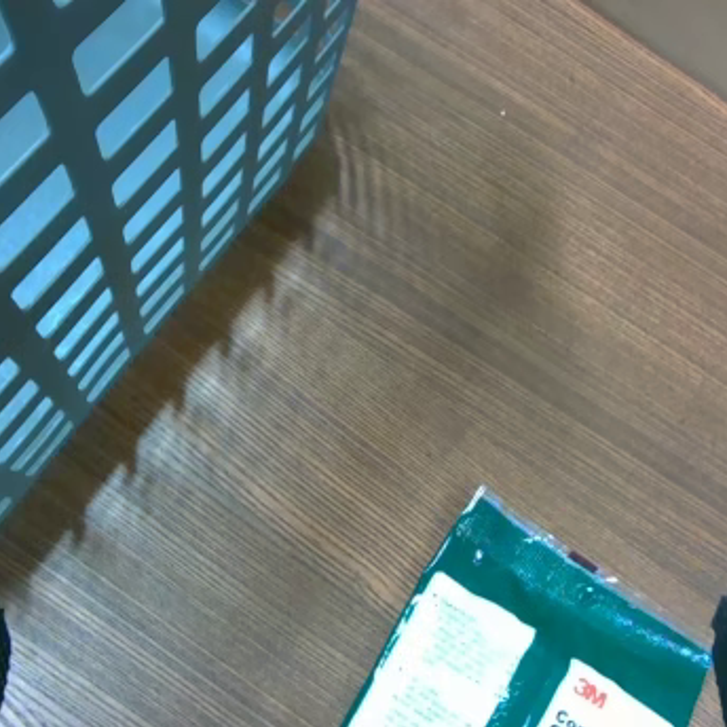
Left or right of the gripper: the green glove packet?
right
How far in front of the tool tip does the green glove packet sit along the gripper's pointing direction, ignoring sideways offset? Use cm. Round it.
approx. 14cm
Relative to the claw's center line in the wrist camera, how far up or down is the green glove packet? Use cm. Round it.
down by 17cm
